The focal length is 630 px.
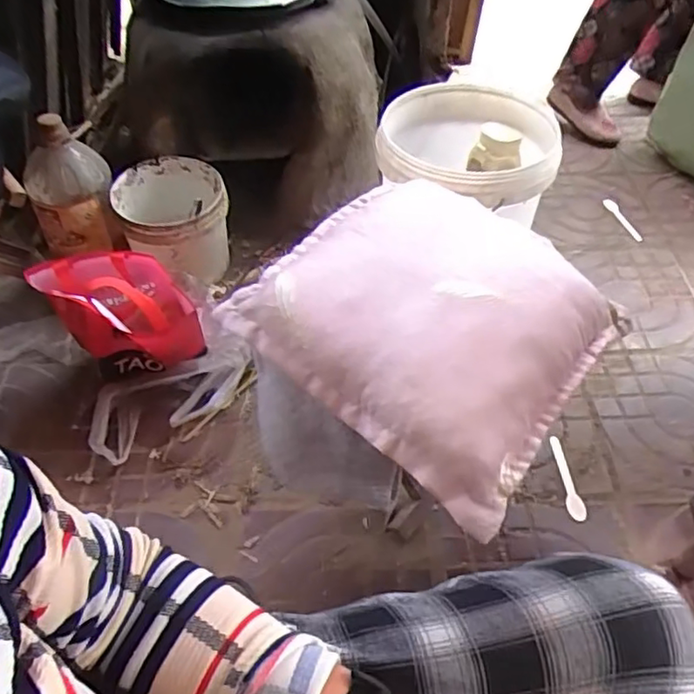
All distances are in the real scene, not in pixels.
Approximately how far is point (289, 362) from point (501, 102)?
69.5 centimetres

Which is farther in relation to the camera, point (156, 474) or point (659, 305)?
point (659, 305)

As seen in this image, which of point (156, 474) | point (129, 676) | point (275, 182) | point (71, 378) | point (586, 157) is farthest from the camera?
point (586, 157)

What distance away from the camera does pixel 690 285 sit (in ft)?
4.62

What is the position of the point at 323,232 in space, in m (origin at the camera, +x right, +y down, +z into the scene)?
(-0.032, -0.158, 0.872)

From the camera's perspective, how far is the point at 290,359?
0.75 metres

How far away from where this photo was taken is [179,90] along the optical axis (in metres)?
1.20

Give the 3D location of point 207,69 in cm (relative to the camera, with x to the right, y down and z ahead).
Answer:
(-25.7, -51.4, 117.0)

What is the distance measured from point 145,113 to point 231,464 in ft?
2.32

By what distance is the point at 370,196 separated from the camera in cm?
92.0

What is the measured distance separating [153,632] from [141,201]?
104.8cm

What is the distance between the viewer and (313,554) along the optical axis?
3.197 ft

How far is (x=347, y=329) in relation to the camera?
2.411 ft

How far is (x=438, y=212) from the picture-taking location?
2.905 ft

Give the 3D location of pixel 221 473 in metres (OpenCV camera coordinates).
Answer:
(-0.207, 0.209, 1.041)

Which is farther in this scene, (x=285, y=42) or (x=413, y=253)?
(x=285, y=42)

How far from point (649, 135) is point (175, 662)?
183.9cm

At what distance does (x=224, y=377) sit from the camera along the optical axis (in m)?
1.09

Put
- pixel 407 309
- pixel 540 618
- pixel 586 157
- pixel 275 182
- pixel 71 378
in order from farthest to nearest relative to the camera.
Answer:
pixel 586 157 → pixel 275 182 → pixel 71 378 → pixel 407 309 → pixel 540 618

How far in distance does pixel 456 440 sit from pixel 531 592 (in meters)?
0.24

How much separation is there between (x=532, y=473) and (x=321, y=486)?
1.346 feet

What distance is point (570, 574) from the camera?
45.9 centimetres

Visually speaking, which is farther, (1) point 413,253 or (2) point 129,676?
(1) point 413,253
